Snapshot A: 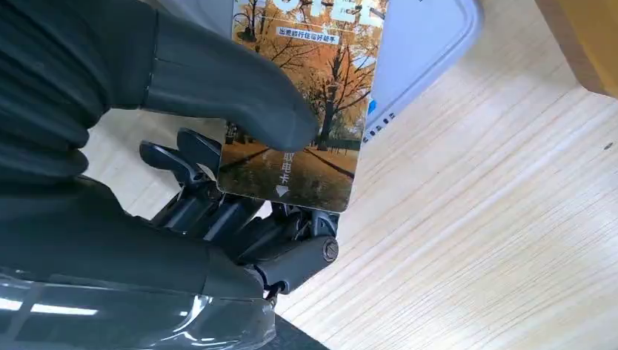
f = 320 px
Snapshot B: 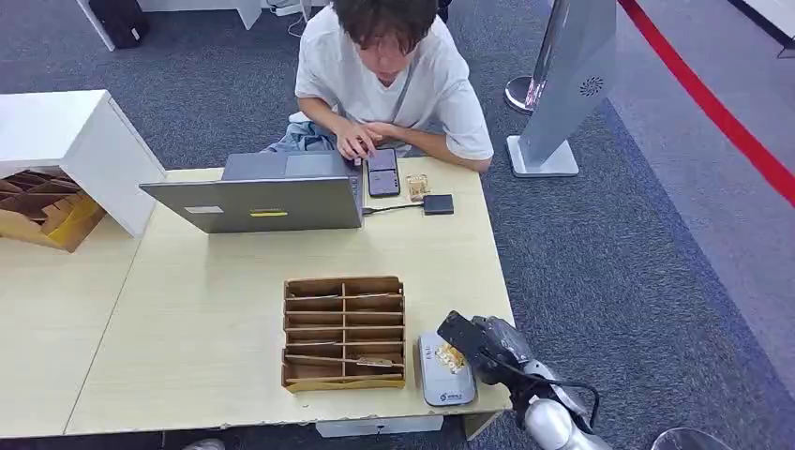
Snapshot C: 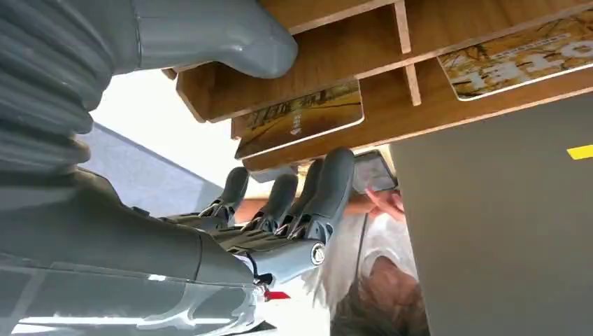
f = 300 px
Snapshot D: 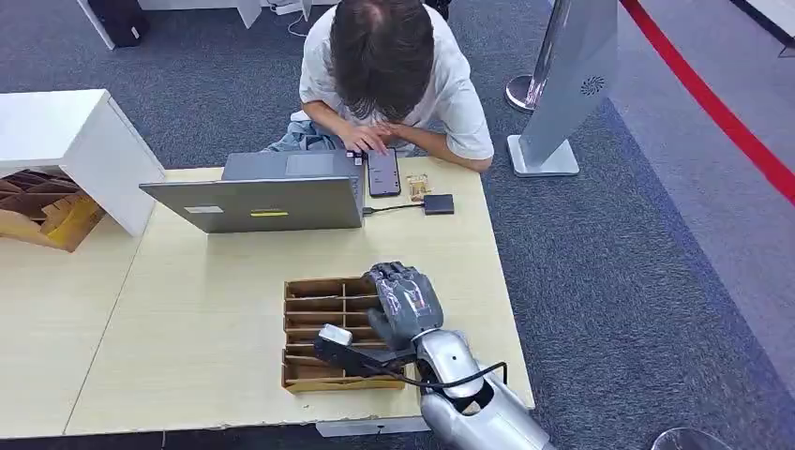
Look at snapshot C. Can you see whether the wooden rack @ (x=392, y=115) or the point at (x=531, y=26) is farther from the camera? wooden rack @ (x=392, y=115)
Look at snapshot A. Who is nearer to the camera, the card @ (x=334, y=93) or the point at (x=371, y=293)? card @ (x=334, y=93)
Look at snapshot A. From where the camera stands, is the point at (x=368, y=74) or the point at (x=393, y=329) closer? point at (x=368, y=74)
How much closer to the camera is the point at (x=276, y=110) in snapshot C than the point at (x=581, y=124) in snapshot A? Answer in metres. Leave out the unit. 0.039
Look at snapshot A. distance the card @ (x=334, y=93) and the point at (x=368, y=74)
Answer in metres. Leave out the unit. 0.014
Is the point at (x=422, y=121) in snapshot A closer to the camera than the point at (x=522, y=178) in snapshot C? yes
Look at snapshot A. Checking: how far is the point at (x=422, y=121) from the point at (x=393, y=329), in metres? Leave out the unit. 0.148
